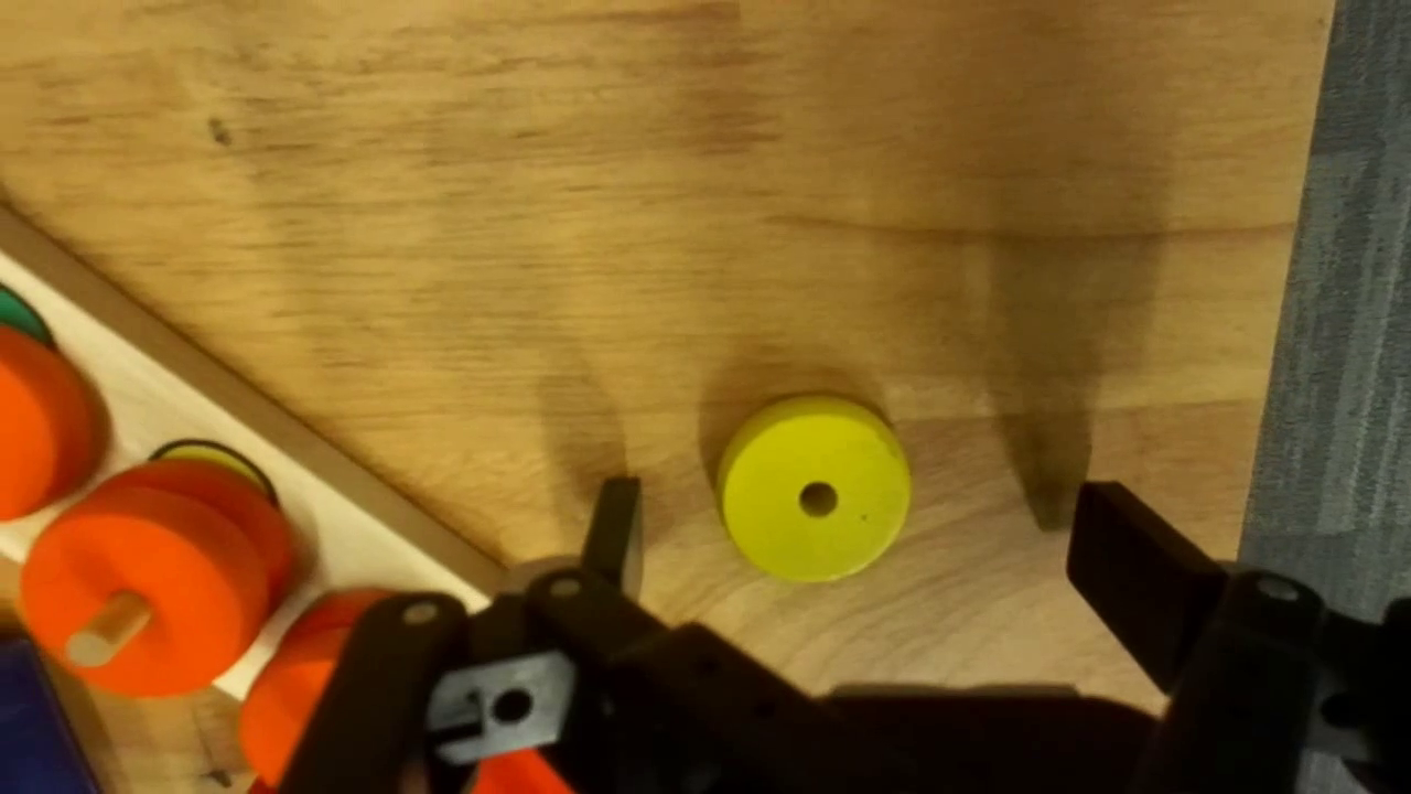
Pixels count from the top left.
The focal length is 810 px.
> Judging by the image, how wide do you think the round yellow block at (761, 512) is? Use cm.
3.6 cm
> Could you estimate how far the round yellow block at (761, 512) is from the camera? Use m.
0.153 m
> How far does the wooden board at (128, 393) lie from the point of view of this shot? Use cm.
14.4 cm
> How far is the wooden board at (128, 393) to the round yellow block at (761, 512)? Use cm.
11.6 cm
